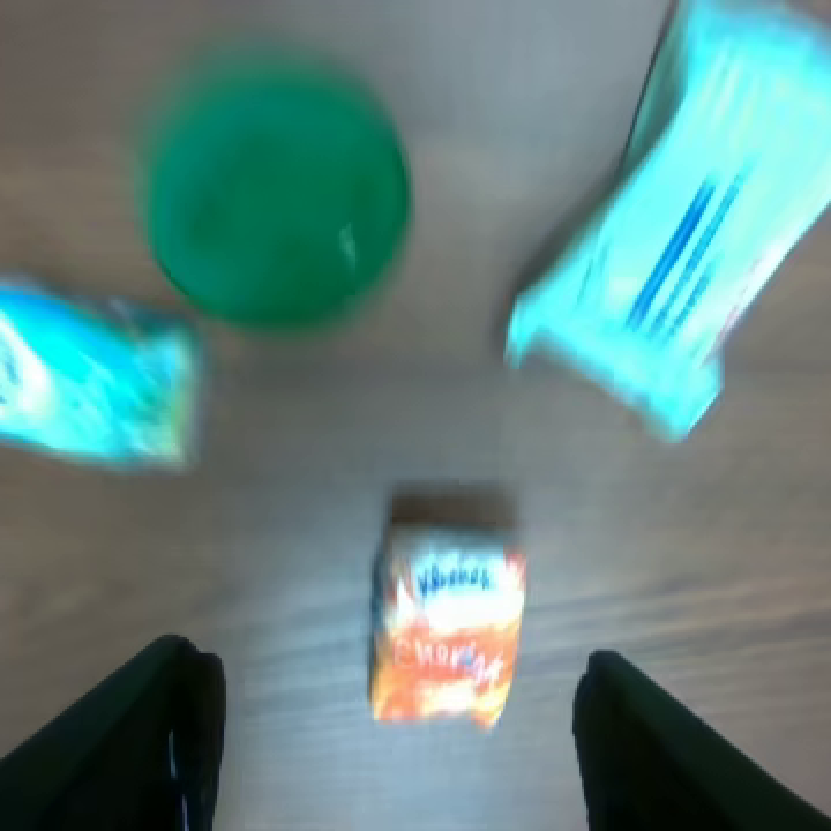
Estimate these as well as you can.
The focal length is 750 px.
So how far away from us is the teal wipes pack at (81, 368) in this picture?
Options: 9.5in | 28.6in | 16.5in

9.5in

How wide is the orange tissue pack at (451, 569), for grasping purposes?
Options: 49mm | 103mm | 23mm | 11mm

49mm

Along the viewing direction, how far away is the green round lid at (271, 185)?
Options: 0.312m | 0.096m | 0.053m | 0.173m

0.173m

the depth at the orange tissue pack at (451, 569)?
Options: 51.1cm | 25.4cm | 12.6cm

25.4cm

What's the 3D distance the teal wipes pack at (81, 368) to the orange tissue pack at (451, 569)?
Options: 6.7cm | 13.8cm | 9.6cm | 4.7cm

13.8cm

